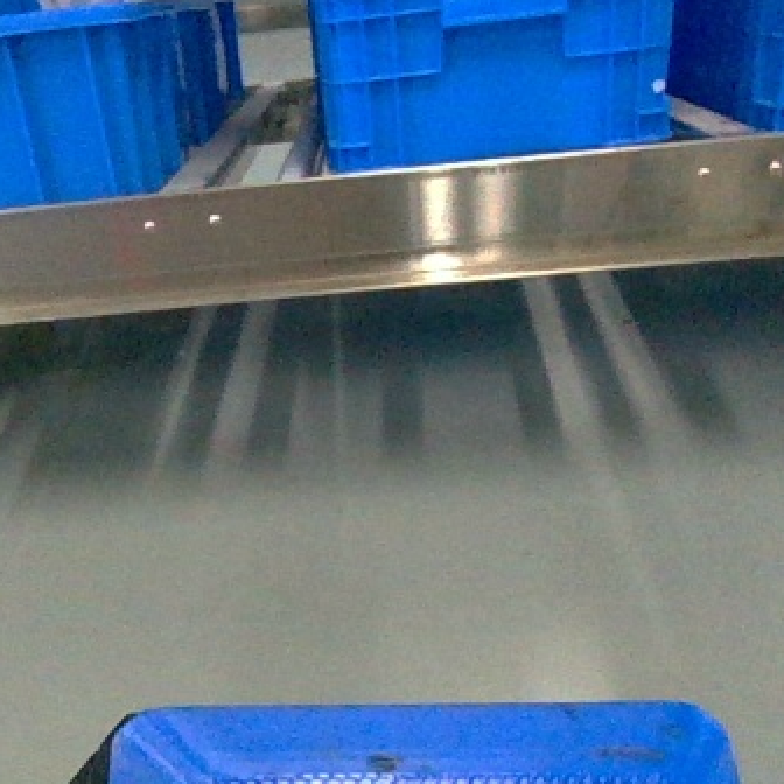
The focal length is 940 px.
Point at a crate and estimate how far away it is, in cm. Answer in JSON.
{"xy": [512, 57], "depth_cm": 82.9}
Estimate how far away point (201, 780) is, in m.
0.065
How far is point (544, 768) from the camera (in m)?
0.066
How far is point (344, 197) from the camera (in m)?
0.806
